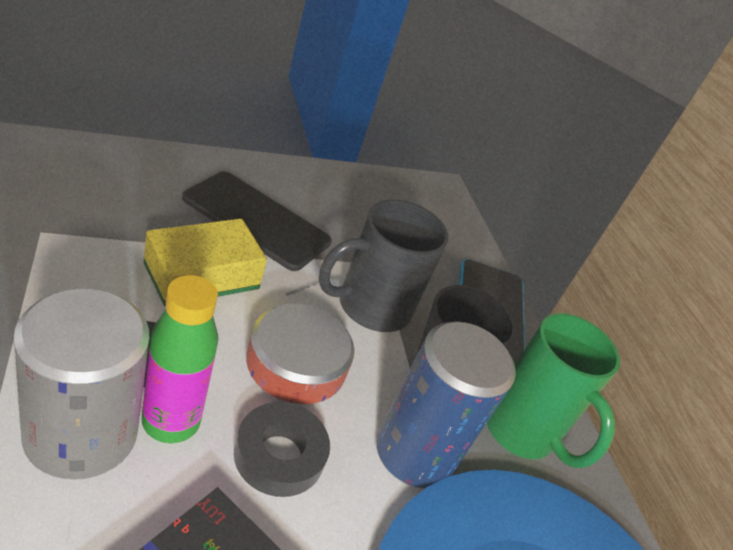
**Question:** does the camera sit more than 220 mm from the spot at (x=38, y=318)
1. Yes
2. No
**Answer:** 1. Yes

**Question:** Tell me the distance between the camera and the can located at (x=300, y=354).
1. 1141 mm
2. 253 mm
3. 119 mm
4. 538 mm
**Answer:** 4. 538 mm

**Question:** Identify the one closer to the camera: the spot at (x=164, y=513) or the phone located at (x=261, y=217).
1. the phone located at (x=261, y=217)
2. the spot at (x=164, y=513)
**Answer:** 2. the spot at (x=164, y=513)

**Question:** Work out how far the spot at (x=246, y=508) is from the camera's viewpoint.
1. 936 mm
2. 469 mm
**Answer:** 2. 469 mm

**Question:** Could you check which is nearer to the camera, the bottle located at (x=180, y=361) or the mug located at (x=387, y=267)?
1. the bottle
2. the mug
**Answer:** 1. the bottle

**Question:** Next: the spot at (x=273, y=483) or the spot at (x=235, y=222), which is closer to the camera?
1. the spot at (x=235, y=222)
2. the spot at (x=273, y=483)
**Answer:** 2. the spot at (x=273, y=483)

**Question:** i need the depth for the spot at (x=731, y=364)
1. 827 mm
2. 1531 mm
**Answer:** 1. 827 mm

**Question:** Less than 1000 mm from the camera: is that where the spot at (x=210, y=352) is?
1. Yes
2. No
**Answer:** 1. Yes

